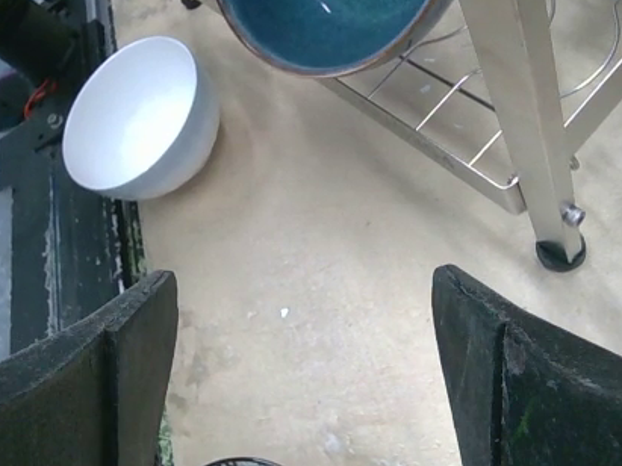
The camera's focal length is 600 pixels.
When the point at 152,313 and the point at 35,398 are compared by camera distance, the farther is the point at 152,313.
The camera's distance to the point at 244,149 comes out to 16.8 in.
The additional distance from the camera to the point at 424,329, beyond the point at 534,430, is 9.3 in.
